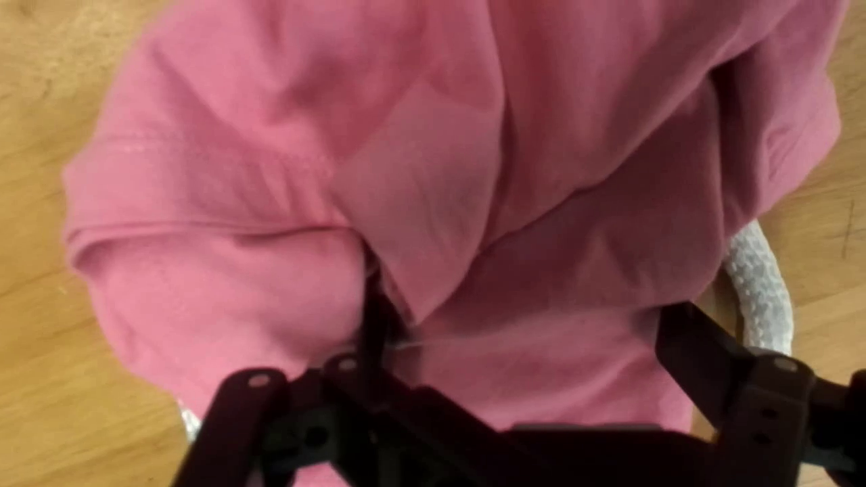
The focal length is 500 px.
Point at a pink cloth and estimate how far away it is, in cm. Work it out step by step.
Location: (545, 144)
Opposite edges: (69, 214), (758, 214)
Size in pixels = 758 - 69 = 689 px
Physical size ≈ 16.2 cm
Distance = focal length · physical size / size in pixels = 500 · 16.2 / 689 = 11.8 cm
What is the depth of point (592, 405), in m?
0.163
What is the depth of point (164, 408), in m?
0.181
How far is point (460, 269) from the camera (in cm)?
12.5
